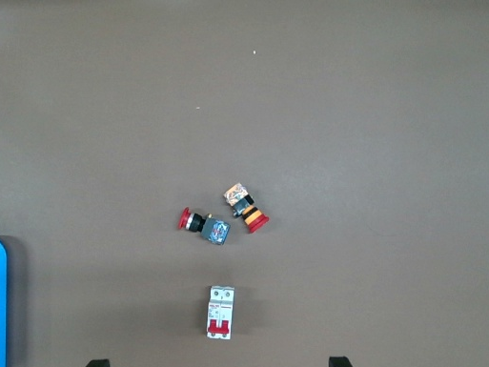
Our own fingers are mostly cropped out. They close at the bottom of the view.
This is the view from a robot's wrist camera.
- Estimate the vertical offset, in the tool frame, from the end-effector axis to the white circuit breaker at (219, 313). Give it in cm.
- 10.6 cm down
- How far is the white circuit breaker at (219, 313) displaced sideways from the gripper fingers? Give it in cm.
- 2.2 cm left
